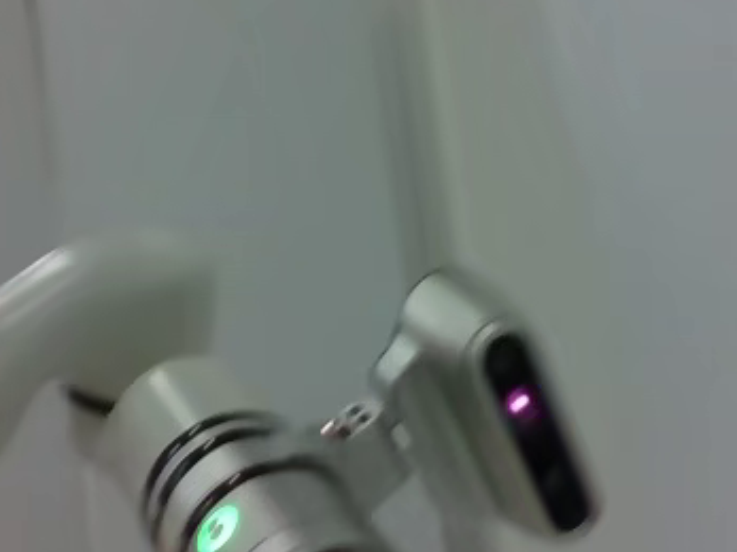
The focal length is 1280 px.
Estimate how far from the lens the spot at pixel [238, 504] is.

40 cm

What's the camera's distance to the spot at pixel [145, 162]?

126 cm

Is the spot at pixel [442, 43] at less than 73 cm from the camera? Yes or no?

No

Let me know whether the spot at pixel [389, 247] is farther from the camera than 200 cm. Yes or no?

No

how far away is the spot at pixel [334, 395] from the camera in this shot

121 cm

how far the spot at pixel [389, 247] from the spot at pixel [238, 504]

83 cm

